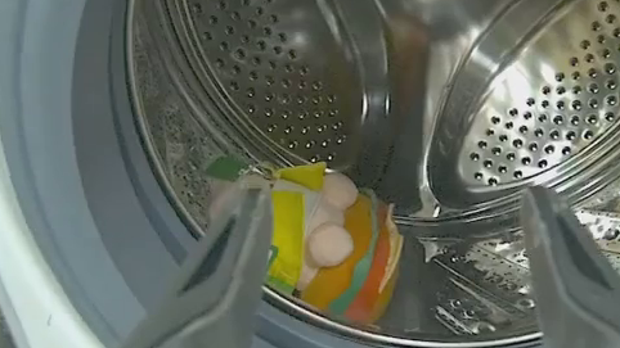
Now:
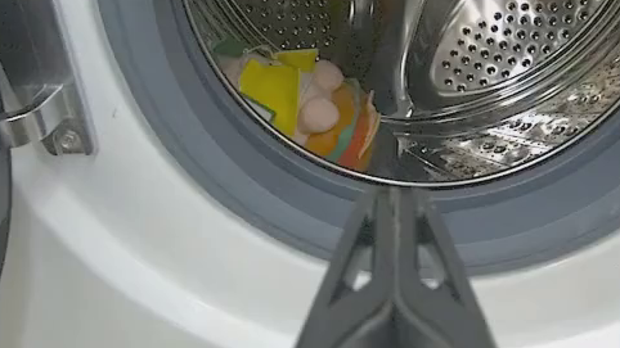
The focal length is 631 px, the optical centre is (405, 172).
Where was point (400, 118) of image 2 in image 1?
[426, 219]
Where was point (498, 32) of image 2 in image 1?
[532, 119]
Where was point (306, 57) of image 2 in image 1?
[313, 171]
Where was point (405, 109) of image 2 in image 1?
[432, 208]
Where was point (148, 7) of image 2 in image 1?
[78, 194]
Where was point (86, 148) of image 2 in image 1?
out of view
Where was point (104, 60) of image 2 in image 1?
[30, 259]
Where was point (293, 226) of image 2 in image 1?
out of view
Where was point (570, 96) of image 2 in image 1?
out of view
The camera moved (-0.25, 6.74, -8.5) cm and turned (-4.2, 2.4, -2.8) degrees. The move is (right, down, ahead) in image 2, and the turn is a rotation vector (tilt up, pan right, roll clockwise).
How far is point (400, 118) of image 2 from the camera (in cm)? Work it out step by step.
In image 1: (426, 219)
Lens distortion: small
With the camera's turn undone = (426, 219) rotated by (4.2, -2.4, 2.8) degrees = (398, 173)
Disparity in y = 173 - 118 = 55 px
Pixels from centre = 173 - 172 = 1 px
Depth = (focal length × move down - pixels from centre × move ahead) / disparity = (631 × 6.74 - 1 × (-8.5)) / 55 = (4252.94 - (-8.5)) / 55 = 4261.44 / 55 = 77.5 cm
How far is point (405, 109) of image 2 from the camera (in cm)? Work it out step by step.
In image 1: (432, 208)
Lens distortion: small
With the camera's turn undone = (432, 208) rotated by (4.2, -2.4, 2.8) degrees = (405, 162)
Disparity in y = 162 - 109 = 53 px
Pixels from centre = 162 - 172 = -10 px
Depth = (focal length × move down - pixels from centre × move ahead) / disparity = (631 × 6.74 - (-10) × (-8.5)) / 53 = (4252.94 - 85) / 53 = 4167.94 / 53 = 78.6 cm
